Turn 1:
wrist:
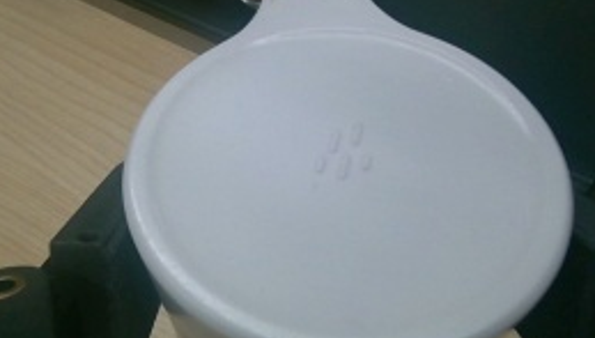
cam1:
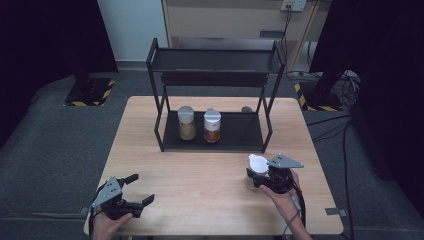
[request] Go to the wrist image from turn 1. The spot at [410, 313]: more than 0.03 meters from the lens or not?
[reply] yes
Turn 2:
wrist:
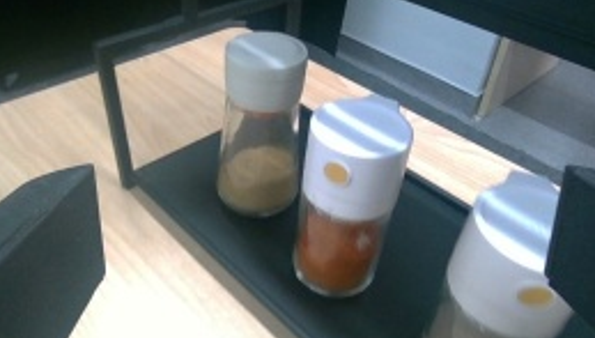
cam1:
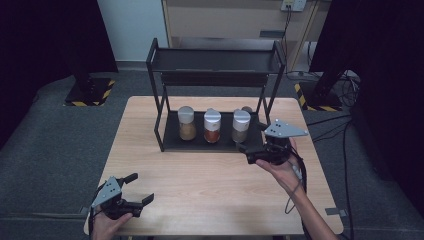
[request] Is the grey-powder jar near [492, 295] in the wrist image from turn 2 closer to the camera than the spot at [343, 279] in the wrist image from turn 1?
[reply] no
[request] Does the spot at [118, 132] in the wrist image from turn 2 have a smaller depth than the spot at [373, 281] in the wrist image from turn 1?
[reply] no
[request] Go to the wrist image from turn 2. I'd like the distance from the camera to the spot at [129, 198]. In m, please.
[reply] 0.458 meters
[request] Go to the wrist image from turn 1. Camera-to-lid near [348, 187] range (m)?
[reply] 0.074 meters
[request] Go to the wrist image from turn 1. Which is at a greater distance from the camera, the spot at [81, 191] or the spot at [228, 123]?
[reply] the spot at [81, 191]
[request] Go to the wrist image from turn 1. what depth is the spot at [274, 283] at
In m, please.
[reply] 0.064 meters
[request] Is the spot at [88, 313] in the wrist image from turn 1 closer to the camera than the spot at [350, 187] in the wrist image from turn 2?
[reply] yes
